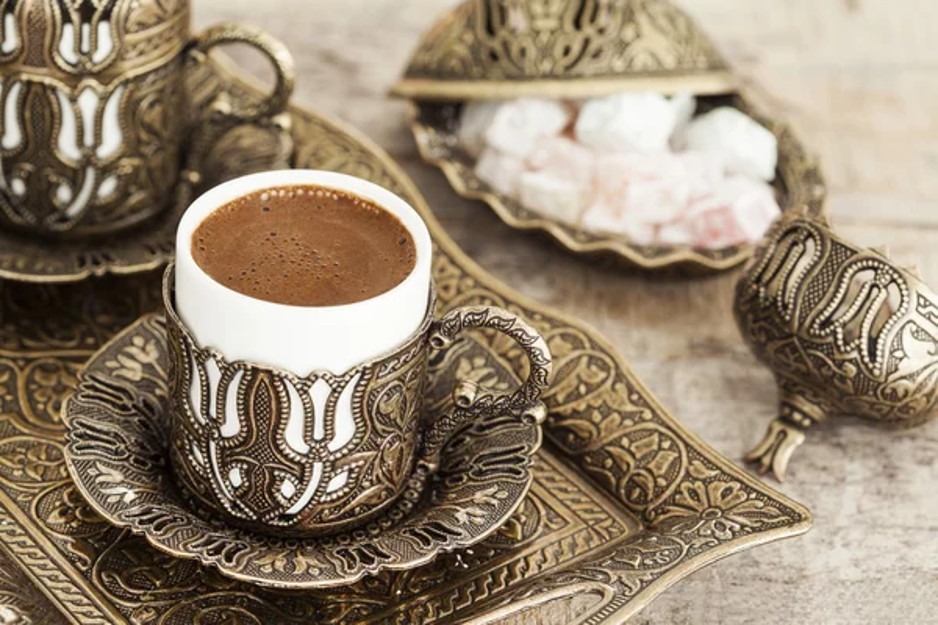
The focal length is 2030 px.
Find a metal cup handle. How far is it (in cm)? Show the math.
Pixel: (479, 394)
Opposite edges: (433, 471), (519, 317)
Span in the image = √((519 - 433)² + (471 - 317)²) = 176 px
True span ≈ 4.1 cm
Distance = focal length × true span / span in the image = 2030 × 4.1 / 176 = 47.3 cm
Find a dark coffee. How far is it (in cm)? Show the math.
Pixel: (305, 247)
Opposite edges: (193, 241), (416, 253)
Span in the image = √((416 - 193)² + (253 - 241)²) = 223 px
True span ≈ 5.1 cm
Distance = focal length × true span / span in the image = 2030 × 5.1 / 223 = 46.4 cm
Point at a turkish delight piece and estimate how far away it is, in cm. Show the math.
Pixel: (735, 142)
Opposite edges: (691, 122), (777, 161)
Span in the image = √((777 - 691)² + (161 - 122)²) = 94 px
True span ≈ 2.9 cm
Distance = focal length × true span / span in the image = 2030 × 2.9 / 94 = 62.6 cm
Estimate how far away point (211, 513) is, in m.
0.473
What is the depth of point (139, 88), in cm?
53.1
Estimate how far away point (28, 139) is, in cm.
52.9
